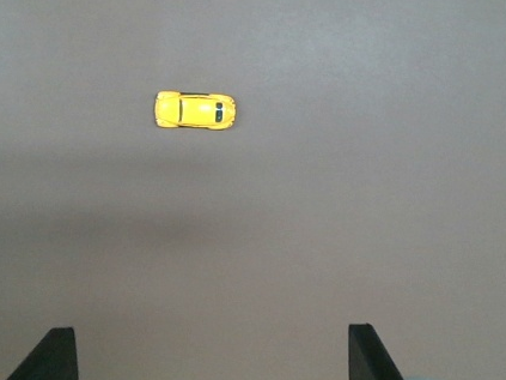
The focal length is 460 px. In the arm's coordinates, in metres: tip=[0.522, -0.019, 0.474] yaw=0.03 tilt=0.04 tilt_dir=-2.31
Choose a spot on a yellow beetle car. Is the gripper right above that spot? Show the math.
Yellow beetle car: at (176, 108)
Where the gripper would land: (242, 158)
Offset right in the image ≈ -0.081 m
Offset up in the image ≈ 0.068 m
Image right, in the arm's axes = (cos(yaw), sin(yaw)) = (cos(0.03), sin(0.03)) = (1.000, 0.030)
Image up, in the arm's axes = (-sin(yaw), cos(yaw)) = (-0.030, 1.000)
Move = offset right × image right + offset up × image up = -0.081 × (1.000, 0.030) + 0.068 × (-0.030, 1.000) = (-0.083, 0.066) m
Target = tip + move = (0.522, -0.019) + (-0.083, 0.066) = (0.439, 0.047) m
Length of the move = √((-0.083)² + 0.066²) = 0.106 m
Lined up (within 0.02 m)? 0.106 ≥ 0.02, so no
